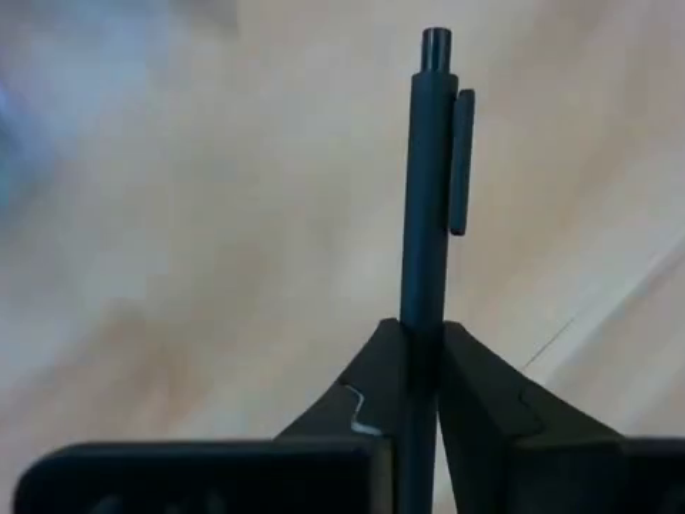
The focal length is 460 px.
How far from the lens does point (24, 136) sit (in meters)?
0.148

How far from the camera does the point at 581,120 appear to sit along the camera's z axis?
17.6 cm

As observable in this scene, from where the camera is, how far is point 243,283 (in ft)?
0.517

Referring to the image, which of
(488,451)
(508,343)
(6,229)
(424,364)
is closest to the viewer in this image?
(488,451)

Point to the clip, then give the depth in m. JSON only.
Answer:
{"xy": [460, 157], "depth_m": 0.089}

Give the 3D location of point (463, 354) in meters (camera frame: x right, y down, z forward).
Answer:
(0.022, 0.018, 0.084)

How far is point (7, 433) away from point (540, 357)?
0.597ft

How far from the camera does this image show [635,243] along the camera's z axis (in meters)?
0.180

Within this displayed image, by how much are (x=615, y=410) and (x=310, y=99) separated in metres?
0.171

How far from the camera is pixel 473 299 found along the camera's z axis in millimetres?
170

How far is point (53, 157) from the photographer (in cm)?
14.9

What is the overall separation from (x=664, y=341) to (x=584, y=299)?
0.143 ft

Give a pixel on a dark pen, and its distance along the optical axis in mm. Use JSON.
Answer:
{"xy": [428, 170], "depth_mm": 90}

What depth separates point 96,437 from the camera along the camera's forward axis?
151mm

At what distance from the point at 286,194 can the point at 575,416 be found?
119 mm

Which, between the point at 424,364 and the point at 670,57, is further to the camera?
the point at 670,57

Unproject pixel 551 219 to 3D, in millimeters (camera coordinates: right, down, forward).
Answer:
(82, -15, 174)

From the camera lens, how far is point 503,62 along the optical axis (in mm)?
170

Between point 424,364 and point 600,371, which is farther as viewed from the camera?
point 600,371
